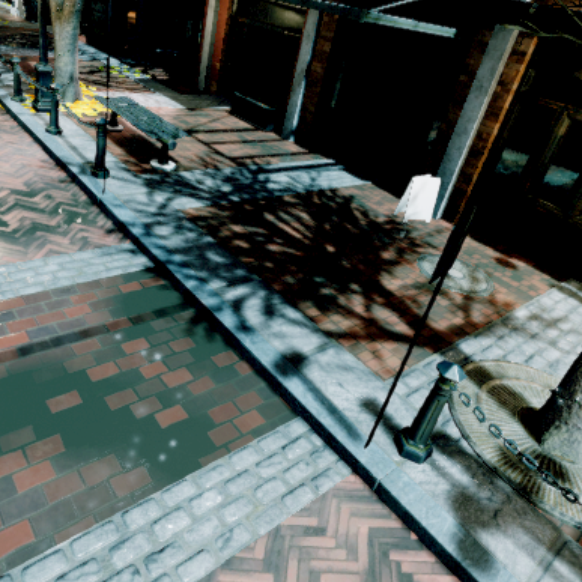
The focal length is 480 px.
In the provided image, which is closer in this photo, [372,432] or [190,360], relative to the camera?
[372,432]

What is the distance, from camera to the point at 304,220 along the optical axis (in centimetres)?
732

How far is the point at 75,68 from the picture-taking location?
9.51 m

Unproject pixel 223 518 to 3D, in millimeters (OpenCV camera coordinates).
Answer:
(-465, 1488, 3286)

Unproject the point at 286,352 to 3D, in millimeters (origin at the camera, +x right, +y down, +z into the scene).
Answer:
(-64, 564, 4621)

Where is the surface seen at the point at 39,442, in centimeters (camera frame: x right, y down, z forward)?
(-179, 107, 336)

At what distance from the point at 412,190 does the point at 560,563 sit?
5.56 meters

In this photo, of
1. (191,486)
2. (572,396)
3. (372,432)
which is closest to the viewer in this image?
(191,486)

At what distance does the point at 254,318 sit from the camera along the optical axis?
4.95 meters

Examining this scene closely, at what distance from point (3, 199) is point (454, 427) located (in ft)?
19.6

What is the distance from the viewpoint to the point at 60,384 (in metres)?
3.82

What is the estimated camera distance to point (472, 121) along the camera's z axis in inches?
304

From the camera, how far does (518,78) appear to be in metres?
7.31

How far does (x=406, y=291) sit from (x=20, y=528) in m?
4.75

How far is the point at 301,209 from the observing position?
7.63m

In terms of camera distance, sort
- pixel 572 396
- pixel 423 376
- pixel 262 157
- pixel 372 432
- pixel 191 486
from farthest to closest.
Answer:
pixel 262 157
pixel 423 376
pixel 572 396
pixel 372 432
pixel 191 486

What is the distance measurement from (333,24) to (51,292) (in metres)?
7.86

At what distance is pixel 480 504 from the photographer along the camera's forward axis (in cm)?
376

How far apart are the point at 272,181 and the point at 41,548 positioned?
6642 mm

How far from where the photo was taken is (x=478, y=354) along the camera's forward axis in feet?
17.6

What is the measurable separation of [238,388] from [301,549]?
55.3 inches

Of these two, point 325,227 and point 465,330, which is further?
point 325,227

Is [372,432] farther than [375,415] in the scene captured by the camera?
No
